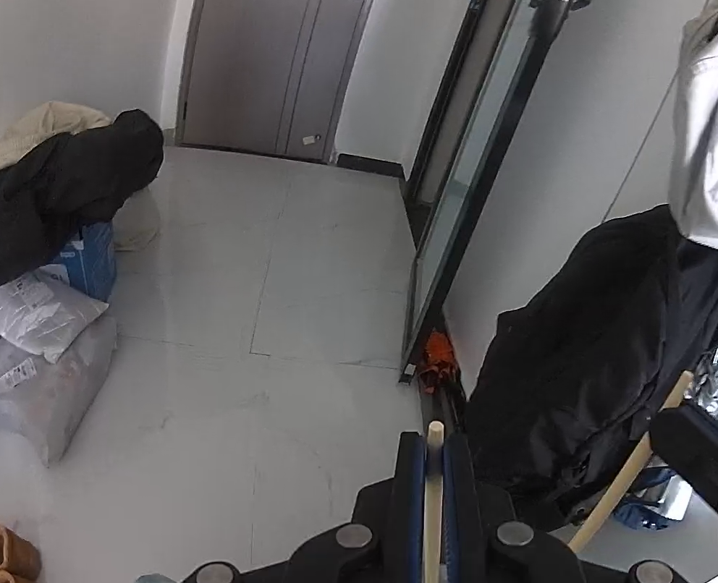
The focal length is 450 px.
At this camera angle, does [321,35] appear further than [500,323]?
Yes

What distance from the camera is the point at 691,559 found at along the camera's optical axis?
327 millimetres

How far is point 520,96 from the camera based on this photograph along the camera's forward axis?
0.69 meters

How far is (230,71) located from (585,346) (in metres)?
2.15

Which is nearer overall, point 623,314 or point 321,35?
point 623,314

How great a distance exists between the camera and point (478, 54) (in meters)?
1.59

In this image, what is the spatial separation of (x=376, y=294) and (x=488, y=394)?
2.769 ft

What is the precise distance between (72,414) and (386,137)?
194.3 cm

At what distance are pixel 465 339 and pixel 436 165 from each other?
106.7 cm

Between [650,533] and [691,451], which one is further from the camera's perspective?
[650,533]

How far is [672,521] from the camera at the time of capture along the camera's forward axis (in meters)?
0.37

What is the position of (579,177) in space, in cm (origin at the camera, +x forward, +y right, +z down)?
(70.9, 38.3, -21.3)

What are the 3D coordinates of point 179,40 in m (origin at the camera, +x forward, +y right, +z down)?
(1.813, -0.920, -1.232)

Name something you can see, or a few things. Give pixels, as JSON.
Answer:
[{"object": "chopstick", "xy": [431, 527]}]

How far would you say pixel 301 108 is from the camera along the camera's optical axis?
2.13 metres

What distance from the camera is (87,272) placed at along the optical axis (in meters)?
0.98

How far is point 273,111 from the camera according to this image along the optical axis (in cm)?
213.6

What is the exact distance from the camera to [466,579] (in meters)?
0.06
